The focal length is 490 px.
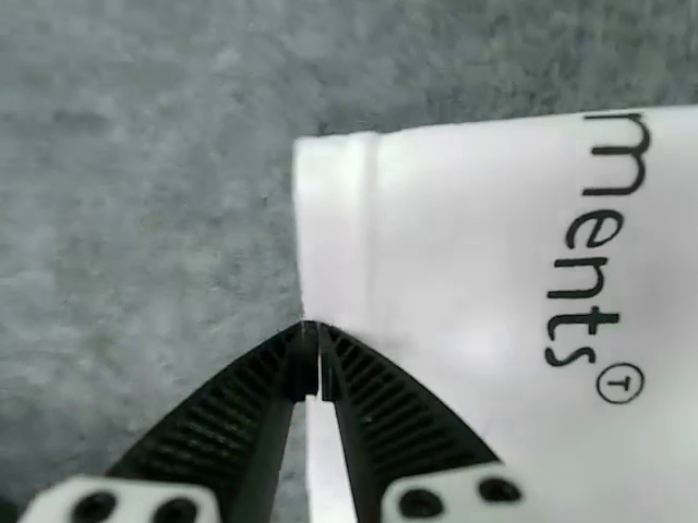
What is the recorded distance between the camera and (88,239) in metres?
0.124

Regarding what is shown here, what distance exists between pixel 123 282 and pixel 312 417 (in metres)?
0.060

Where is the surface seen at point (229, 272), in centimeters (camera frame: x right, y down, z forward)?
(-2.7, 0.4, 12.5)

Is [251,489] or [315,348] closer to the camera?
[251,489]

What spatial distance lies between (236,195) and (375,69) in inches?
1.72

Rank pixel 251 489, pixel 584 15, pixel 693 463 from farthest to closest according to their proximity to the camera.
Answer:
pixel 693 463 > pixel 584 15 > pixel 251 489

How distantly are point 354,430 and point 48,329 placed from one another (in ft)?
0.290

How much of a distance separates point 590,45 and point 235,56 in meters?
0.078

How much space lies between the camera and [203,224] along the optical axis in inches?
4.81

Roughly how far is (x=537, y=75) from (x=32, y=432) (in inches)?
6.33

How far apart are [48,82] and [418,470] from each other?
0.114 metres

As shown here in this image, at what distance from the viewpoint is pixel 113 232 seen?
0.405 feet

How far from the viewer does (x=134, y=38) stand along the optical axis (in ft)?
0.365

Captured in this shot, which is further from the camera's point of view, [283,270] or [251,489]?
[283,270]

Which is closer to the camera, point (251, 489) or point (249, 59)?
point (251, 489)

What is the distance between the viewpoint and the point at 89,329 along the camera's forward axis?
0.429 ft

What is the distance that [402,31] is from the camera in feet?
0.358

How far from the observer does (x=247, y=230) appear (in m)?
0.122

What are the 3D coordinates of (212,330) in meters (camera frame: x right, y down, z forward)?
(-0.032, 0.019, 0.130)

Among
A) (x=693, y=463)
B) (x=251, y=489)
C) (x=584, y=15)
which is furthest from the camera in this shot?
(x=693, y=463)

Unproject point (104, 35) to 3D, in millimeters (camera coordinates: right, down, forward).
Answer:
(-52, -49, 111)

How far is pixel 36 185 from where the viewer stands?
0.121 m

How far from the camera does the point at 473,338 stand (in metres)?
0.127
